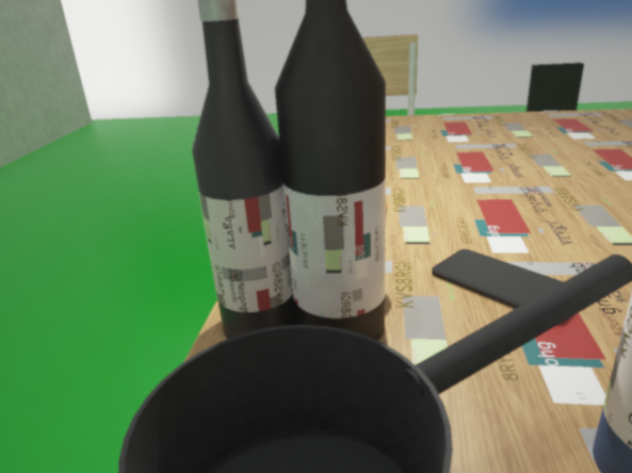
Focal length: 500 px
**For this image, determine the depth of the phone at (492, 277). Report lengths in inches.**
approximately 21.3in

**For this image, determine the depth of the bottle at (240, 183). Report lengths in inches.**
approximately 15.7in

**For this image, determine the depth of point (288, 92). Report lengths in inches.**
approximately 14.4in

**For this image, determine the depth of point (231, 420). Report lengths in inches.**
approximately 13.8in

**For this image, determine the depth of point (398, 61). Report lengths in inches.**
approximately 78.9in

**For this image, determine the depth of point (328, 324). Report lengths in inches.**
approximately 17.4in

